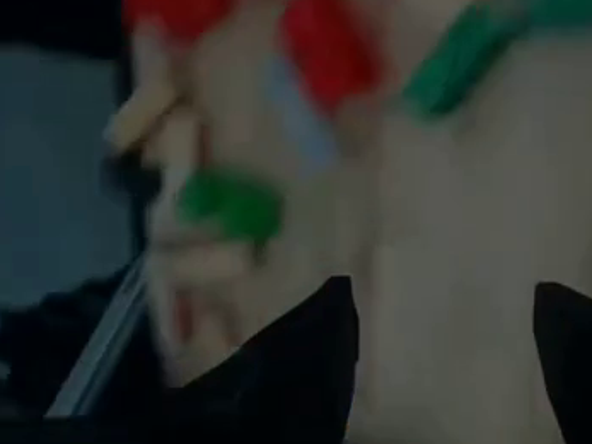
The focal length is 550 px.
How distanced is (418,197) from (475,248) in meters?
0.045

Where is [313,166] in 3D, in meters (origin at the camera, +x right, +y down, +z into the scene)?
(0.012, -0.036, 0.362)

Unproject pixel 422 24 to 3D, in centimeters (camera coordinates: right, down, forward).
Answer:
(7.0, -11.0, 29.7)

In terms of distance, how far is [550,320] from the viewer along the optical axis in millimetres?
90

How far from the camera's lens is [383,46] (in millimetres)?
314

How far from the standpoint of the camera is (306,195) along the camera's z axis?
371 millimetres

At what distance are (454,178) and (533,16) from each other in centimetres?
9.8

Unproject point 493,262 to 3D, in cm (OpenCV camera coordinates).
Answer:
(11.6, 2.4, 30.9)

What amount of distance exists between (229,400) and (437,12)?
0.877 feet

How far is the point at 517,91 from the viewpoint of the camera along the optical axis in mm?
278

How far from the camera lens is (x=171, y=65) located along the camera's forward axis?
1.309 ft

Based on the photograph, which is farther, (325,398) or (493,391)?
(493,391)

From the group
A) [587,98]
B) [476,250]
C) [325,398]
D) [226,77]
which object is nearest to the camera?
[325,398]

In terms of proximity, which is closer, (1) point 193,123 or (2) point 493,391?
(2) point 493,391

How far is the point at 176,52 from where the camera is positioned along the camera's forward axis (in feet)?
1.304

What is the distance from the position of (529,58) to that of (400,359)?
20.6 cm

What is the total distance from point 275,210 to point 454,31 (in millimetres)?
171

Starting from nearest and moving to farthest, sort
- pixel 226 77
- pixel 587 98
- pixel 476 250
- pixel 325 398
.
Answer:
1. pixel 325 398
2. pixel 587 98
3. pixel 476 250
4. pixel 226 77

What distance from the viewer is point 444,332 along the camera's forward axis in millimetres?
339

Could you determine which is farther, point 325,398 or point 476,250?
point 476,250

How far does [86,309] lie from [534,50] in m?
0.475

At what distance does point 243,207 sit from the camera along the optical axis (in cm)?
37.5

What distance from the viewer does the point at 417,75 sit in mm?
286
